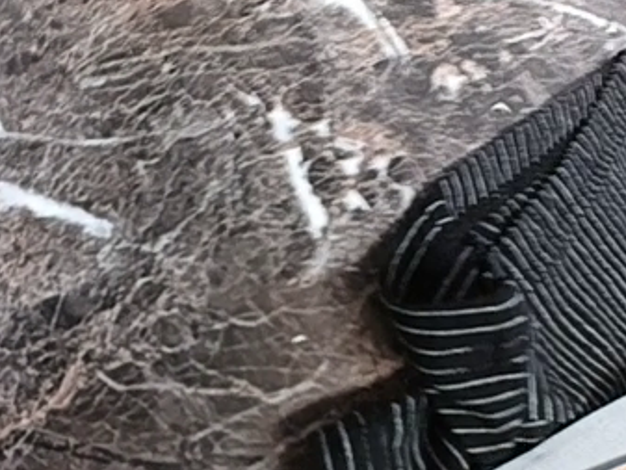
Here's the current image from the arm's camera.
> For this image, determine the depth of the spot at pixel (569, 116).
227 mm.
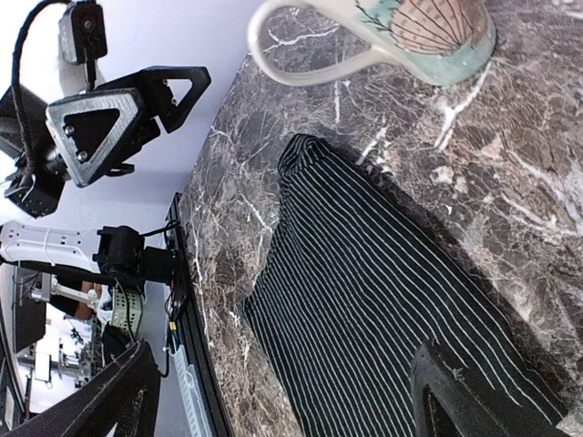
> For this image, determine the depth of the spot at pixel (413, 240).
167 mm.
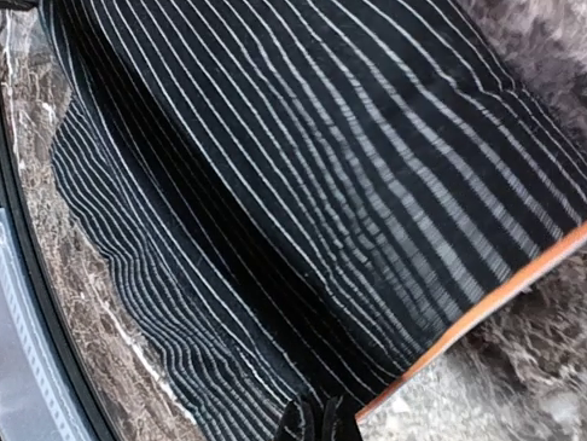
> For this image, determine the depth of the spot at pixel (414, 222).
101 mm.
